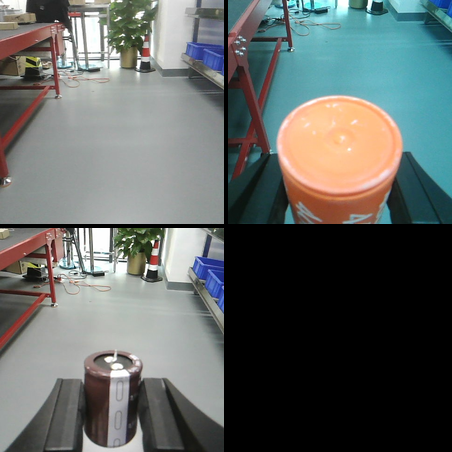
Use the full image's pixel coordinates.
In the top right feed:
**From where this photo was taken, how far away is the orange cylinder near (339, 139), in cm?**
9.6

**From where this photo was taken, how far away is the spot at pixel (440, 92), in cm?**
192.4

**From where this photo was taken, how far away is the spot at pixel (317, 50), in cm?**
233.7

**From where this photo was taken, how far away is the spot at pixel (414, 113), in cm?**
173.0

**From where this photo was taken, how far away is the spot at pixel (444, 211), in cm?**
8.0

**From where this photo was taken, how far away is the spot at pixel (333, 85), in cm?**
193.0

